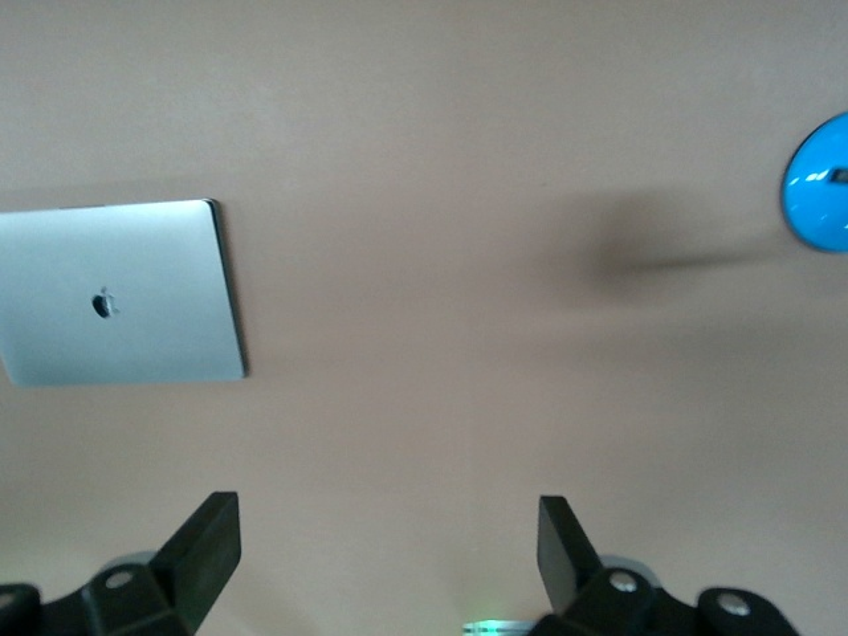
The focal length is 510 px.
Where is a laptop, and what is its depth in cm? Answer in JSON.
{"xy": [115, 297], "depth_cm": 59.1}
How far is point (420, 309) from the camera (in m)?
0.58
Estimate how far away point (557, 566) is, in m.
0.13
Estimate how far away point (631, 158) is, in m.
0.52
